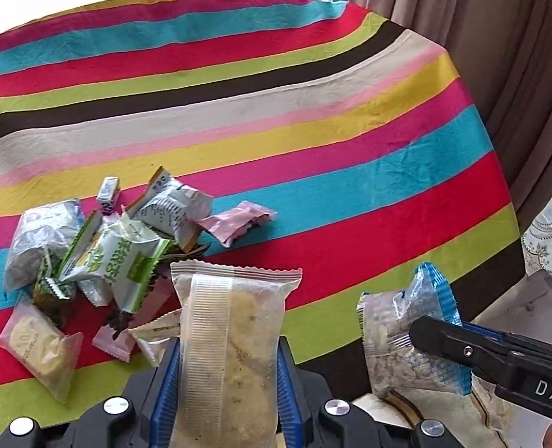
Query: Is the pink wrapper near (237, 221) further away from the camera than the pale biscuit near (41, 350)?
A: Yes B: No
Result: A
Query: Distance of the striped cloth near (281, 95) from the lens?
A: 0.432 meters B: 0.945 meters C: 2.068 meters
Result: A
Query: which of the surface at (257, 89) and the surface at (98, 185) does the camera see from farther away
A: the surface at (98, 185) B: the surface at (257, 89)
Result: B
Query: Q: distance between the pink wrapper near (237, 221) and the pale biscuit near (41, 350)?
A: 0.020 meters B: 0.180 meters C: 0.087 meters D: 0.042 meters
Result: B
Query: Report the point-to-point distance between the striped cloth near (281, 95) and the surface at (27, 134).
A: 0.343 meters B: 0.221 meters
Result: A
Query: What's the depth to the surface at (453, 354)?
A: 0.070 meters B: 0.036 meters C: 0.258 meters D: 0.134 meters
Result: D
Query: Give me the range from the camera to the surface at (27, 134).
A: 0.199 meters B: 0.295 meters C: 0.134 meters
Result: B
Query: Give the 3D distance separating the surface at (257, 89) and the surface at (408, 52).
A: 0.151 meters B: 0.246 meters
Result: B
